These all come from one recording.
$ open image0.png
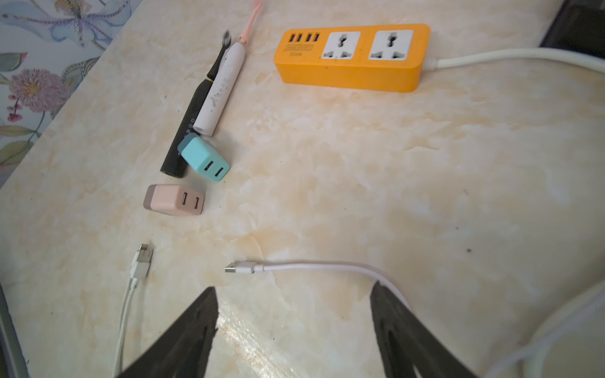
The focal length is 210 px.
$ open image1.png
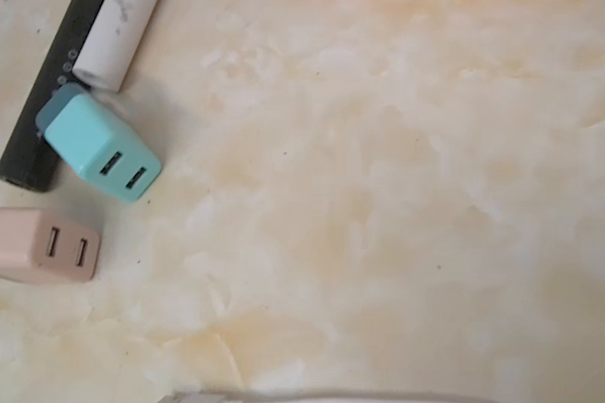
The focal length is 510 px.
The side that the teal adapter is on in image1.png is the left.
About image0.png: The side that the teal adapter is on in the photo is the left.
